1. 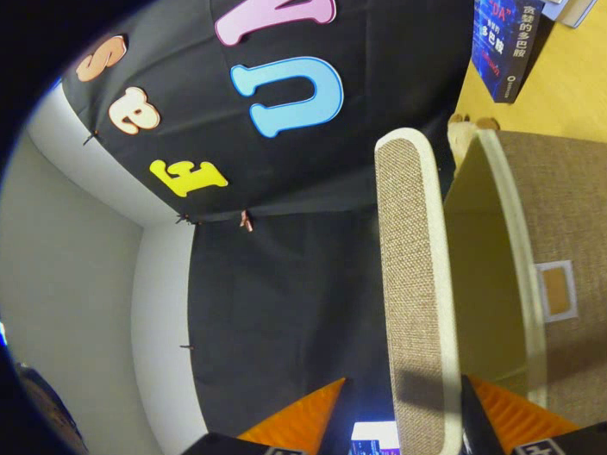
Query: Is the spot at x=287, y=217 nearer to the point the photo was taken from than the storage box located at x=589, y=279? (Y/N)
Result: N
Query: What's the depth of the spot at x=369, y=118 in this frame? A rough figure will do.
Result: 83 cm
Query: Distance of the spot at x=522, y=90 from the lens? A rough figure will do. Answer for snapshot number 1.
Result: 31 cm
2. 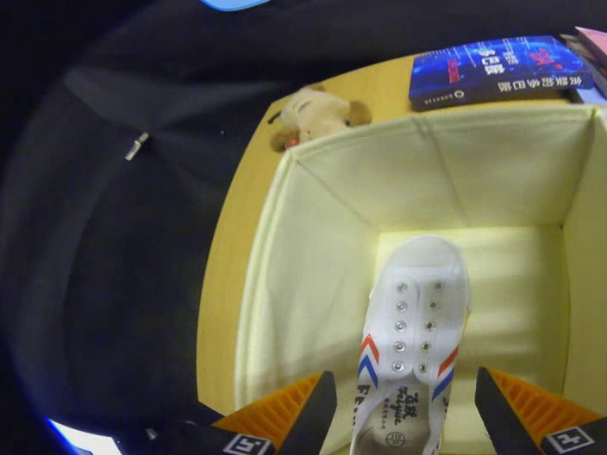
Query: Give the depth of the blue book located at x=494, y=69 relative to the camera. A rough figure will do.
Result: 26 cm
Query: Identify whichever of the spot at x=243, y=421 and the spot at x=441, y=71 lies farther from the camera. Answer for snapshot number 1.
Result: the spot at x=243, y=421
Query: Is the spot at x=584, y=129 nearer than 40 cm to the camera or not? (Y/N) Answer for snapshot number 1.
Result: Y
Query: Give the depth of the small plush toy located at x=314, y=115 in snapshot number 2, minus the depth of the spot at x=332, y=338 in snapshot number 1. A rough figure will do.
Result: -58 cm
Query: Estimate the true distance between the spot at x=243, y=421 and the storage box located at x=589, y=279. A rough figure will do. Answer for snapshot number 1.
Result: 133 cm
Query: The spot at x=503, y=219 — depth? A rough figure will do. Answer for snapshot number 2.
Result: 20 cm
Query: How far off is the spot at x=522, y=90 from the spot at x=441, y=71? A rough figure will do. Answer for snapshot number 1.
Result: 37 cm
